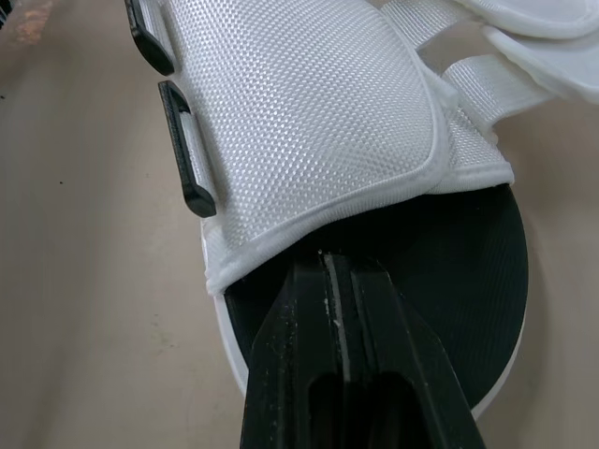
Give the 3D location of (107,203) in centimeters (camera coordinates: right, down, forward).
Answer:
(-7.2, -0.8, 13.4)

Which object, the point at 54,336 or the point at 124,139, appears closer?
the point at 54,336

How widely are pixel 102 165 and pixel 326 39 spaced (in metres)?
0.100

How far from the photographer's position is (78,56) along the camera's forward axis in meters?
0.189

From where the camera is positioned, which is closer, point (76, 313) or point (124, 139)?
point (76, 313)

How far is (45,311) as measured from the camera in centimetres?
11.2

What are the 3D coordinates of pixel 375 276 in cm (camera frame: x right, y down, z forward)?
(1.5, 1.0, 7.6)

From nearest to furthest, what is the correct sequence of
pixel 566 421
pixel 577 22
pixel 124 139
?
pixel 566 421, pixel 577 22, pixel 124 139

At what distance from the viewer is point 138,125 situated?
158 millimetres

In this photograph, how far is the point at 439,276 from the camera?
0.101 m

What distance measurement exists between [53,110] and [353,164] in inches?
6.01

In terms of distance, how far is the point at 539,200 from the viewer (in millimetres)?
130

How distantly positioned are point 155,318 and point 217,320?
0.062ft

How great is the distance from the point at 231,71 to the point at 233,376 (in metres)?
0.082

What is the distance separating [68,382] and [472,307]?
4.42 inches

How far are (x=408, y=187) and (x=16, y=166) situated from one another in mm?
152

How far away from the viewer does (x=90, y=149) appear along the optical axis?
150 millimetres

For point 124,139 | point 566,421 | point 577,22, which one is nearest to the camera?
point 566,421

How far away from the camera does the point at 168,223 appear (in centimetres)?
12.9

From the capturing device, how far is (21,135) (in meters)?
0.156

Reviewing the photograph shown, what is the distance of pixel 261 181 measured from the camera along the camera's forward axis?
0.085 meters

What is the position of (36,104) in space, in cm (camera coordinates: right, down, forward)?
(-12.3, -5.6, 16.7)
